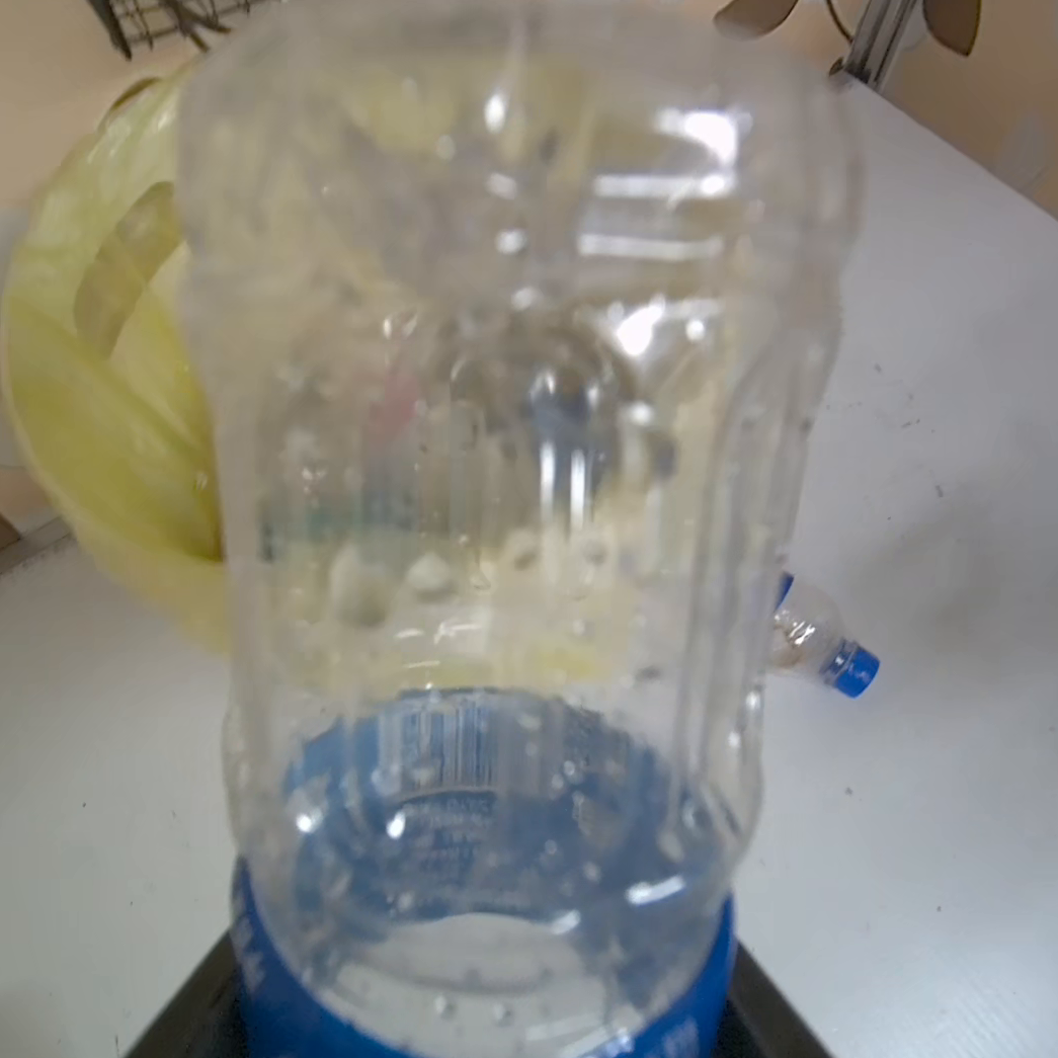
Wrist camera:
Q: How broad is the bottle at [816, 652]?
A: About 4.5 cm.
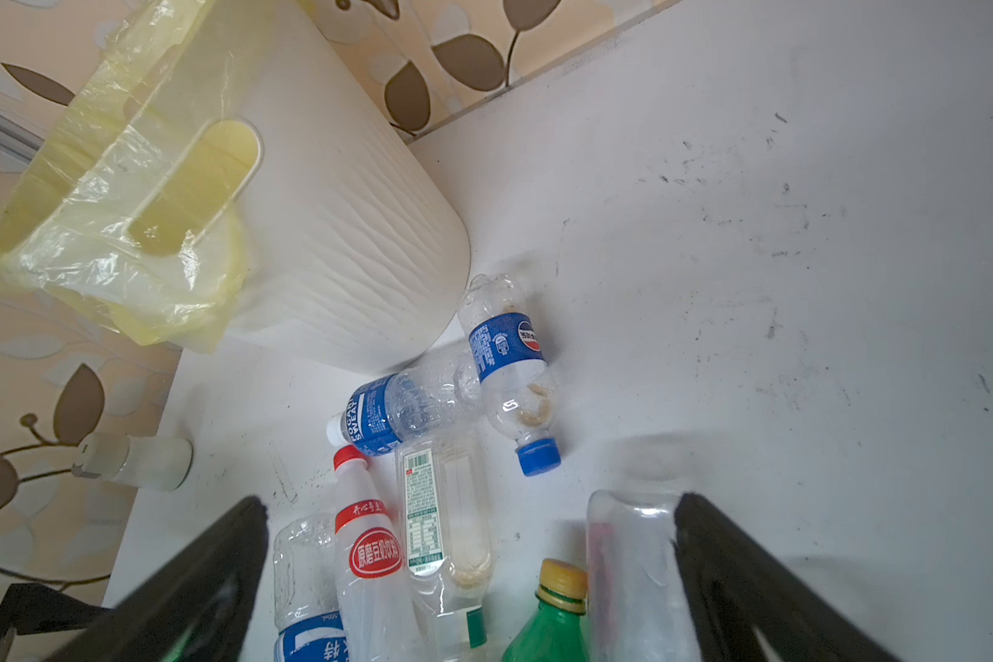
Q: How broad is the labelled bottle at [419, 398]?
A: About 5.3 cm.
